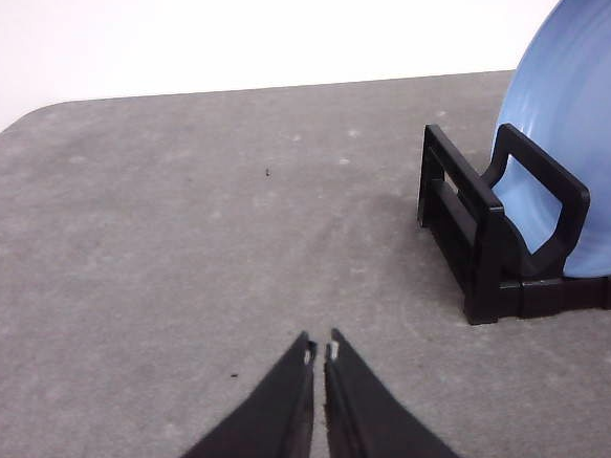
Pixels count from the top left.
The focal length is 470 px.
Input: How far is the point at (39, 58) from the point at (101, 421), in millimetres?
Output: Approx. 621 mm
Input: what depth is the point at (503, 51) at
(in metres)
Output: Approx. 0.685 m
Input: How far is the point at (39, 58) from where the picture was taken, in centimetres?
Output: Approx. 68.7 cm
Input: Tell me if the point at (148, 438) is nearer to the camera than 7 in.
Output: No
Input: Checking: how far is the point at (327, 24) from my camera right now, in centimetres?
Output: Approx. 66.5 cm
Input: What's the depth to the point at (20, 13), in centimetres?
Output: Approx. 65.6 cm
